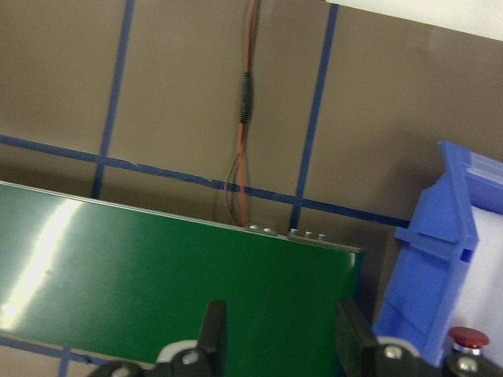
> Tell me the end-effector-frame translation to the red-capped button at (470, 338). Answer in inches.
In the end effector's own frame, reaching the red-capped button at (470, 338) takes a move of 8.7 inches right, 4.9 inches down and 8.6 inches forward.
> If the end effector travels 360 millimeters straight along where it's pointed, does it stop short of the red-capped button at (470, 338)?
no
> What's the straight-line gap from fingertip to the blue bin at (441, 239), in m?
Around 0.242 meters, I'd say.
